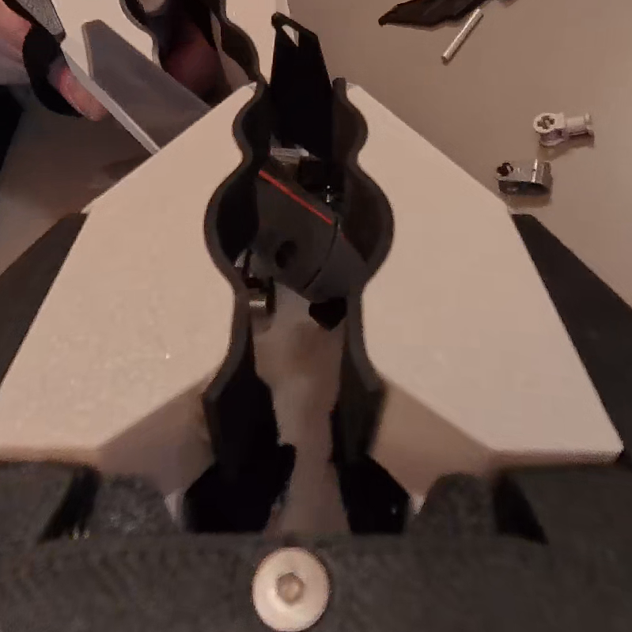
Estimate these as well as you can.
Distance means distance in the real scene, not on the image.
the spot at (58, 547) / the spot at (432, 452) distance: 3.7 centimeters
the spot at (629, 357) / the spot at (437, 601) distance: 3.8 centimeters
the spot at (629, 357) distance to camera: 7.8 centimeters
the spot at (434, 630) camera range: 5.5 centimeters
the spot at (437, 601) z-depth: 5.7 centimeters
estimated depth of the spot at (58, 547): 5.8 centimeters
